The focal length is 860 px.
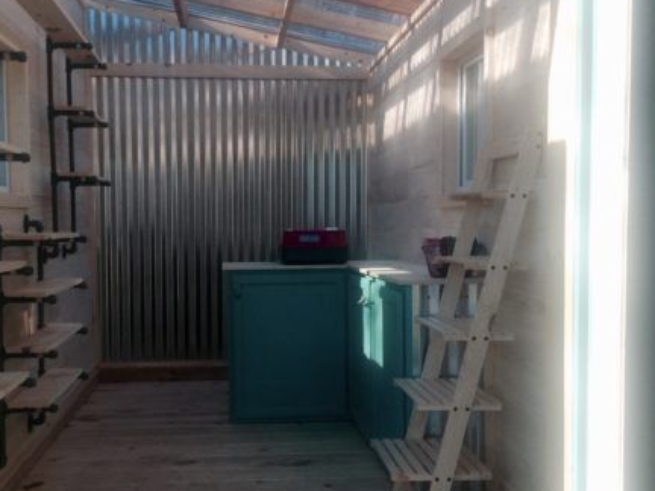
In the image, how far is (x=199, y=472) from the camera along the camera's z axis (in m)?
3.93

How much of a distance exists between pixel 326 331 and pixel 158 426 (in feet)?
3.62

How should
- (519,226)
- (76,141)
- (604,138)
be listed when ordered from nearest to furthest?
(604,138) < (519,226) < (76,141)

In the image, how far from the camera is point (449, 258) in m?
3.31

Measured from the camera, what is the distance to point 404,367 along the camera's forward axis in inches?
142

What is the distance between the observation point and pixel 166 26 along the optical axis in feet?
20.0

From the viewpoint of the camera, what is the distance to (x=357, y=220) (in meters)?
6.28

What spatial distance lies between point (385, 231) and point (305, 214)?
83 cm

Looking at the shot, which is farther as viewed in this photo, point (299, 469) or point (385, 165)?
point (385, 165)

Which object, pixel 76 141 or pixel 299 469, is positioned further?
pixel 76 141

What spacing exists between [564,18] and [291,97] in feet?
11.9

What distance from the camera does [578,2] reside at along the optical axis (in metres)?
1.69

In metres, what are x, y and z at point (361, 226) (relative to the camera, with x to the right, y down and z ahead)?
(0.25, -0.14, 6.28)

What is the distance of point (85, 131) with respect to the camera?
5.73m

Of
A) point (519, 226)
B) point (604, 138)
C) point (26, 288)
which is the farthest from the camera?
point (26, 288)

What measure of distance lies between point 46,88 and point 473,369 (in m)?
2.78

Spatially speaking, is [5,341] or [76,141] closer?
[5,341]

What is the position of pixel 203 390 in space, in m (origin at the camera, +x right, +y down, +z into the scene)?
(-0.85, 1.00, 5.83)

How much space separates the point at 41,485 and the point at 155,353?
2.48 meters

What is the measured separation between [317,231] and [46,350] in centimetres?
190

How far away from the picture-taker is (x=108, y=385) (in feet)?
19.5

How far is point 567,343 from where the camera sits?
1.73 m

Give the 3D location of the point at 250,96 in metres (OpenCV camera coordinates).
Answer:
(-0.55, -1.08, 6.18)
